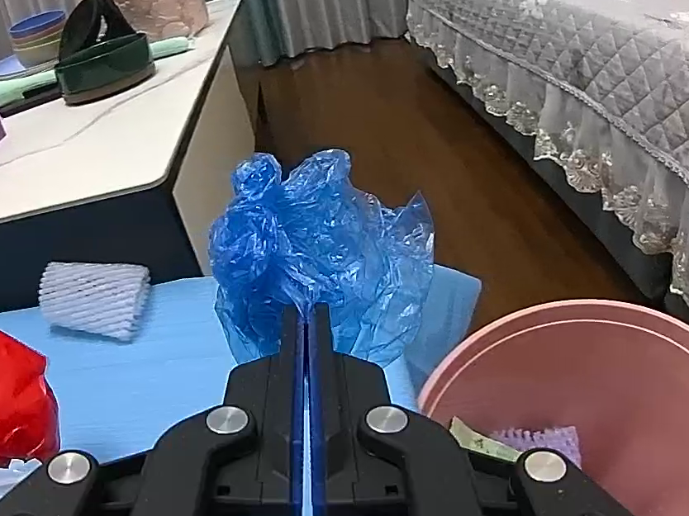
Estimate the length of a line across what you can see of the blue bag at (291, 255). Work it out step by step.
Physical span ≈ 6.5 cm
Endpoints: (210, 254), (432, 258)
Apparent span = √((432 - 210)² + (258 - 254)²) = 222 px
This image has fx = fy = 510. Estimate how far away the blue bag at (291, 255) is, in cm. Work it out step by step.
Depth = focal length · physical span / apparent span = 510 · 6.5 / 222 = 14.9 cm
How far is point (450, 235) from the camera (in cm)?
92.3
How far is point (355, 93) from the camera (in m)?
1.661
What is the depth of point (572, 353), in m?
0.358
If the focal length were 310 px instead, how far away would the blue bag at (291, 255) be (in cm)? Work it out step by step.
Depth = focal length · physical span / apparent span = 310 · 6.5 / 222 = 9.1 cm
